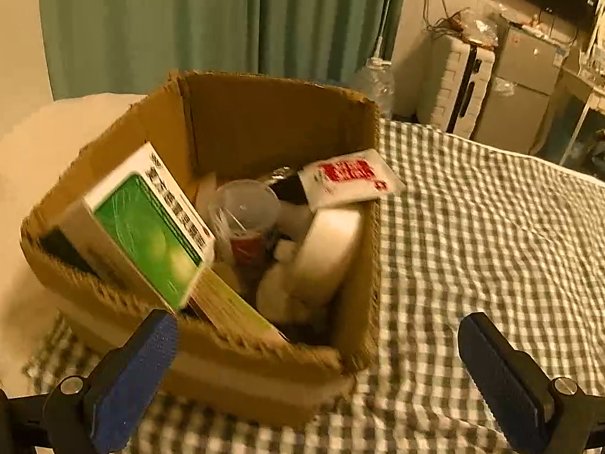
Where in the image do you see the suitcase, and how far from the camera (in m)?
(455,85), 1.569 metres
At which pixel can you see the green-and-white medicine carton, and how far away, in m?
(149,226), 0.179 metres
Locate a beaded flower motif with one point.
No beaded flower motif in this image
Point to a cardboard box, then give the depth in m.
(243,353), 0.140 metres
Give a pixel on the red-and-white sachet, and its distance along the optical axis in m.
(350,179), 0.220 metres
